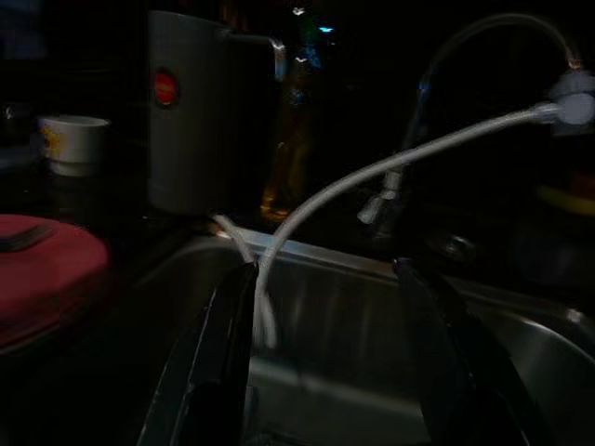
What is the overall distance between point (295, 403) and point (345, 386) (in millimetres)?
77

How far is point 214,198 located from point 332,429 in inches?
13.90

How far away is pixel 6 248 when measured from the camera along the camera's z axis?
13.59 inches

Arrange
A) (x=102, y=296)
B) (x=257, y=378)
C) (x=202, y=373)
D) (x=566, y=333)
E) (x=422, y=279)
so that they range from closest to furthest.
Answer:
(x=202, y=373)
(x=422, y=279)
(x=102, y=296)
(x=566, y=333)
(x=257, y=378)

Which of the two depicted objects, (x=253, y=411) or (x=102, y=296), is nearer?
(x=102, y=296)

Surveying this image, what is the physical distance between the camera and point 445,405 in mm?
73

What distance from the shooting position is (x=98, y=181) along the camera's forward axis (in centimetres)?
57.5

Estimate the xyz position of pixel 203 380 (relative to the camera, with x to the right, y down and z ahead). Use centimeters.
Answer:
(-1.7, 2.9, 6.5)

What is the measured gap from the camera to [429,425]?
8.0 cm

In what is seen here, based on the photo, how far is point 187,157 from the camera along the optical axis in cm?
48.1

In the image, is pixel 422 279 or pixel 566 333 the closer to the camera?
pixel 422 279

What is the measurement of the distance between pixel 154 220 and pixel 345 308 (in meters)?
0.28

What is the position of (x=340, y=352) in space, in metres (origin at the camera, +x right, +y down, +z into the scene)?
(0.061, 0.200, 0.536)

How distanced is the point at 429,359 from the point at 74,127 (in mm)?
603

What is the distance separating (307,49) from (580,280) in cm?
47.4

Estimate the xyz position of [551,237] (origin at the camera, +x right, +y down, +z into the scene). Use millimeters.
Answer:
(336, 32, 494)

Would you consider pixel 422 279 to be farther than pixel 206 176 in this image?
No

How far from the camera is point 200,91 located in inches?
17.64

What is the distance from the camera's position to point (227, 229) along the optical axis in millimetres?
528

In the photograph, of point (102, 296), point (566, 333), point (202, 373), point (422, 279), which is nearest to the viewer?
point (202, 373)

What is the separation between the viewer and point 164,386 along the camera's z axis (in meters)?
0.07

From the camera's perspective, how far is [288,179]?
533 mm

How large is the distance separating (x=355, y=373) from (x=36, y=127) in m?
0.61
